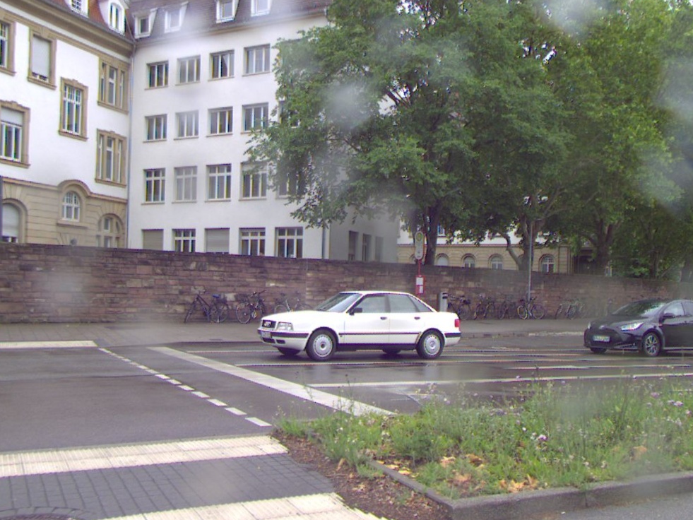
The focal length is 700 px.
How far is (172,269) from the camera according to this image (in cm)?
2232

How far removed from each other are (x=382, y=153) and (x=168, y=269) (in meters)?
8.15

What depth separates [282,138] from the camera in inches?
1025

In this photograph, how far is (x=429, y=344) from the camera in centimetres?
1504

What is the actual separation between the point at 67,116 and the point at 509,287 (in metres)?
26.1

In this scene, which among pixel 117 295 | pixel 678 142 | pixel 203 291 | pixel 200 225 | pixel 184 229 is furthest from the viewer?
pixel 184 229

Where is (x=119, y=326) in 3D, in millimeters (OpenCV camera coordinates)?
(-6143, 1724, 18342)

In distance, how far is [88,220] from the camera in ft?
128

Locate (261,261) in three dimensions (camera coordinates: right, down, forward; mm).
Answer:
(-3068, 71, 24481)

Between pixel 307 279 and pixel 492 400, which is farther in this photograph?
pixel 307 279

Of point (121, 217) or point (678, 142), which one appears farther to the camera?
point (121, 217)

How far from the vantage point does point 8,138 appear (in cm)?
3420

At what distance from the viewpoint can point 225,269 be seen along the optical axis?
77.2 ft

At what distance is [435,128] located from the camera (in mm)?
25178

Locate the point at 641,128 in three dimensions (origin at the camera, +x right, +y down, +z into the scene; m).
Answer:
(11.10, -4.80, 27.57)

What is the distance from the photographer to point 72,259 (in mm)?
20362

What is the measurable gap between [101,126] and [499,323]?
85.7ft

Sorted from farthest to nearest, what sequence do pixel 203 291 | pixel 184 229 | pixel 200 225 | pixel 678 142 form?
pixel 184 229 → pixel 200 225 → pixel 678 142 → pixel 203 291

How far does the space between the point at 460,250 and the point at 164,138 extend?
43251 mm

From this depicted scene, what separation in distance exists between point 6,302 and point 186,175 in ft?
85.7

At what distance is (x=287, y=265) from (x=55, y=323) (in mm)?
8780

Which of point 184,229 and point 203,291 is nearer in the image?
point 203,291

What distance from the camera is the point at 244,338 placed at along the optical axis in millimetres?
17579
